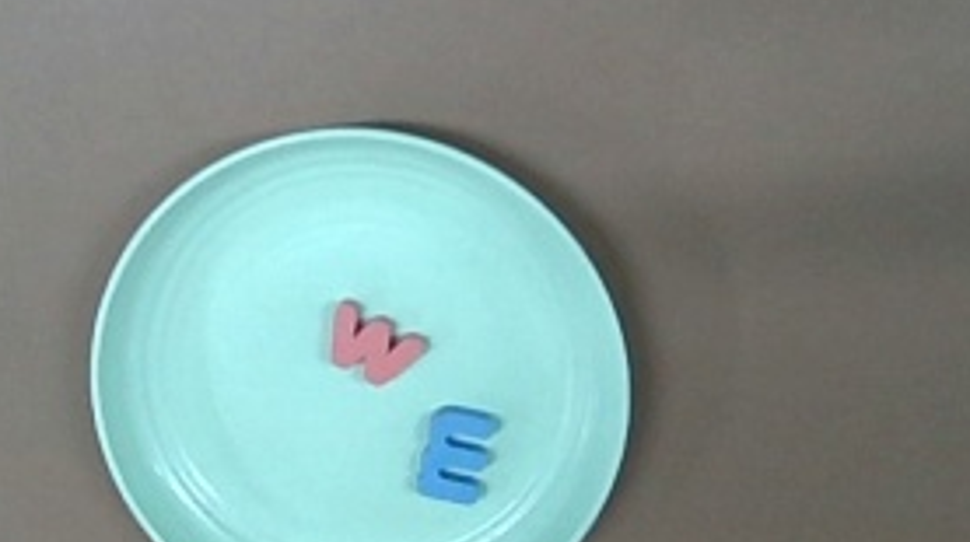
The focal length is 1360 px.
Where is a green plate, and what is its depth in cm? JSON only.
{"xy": [271, 421], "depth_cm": 52.9}
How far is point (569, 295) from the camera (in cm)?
49.6
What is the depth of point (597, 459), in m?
0.501
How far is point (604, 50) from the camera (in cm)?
49.0
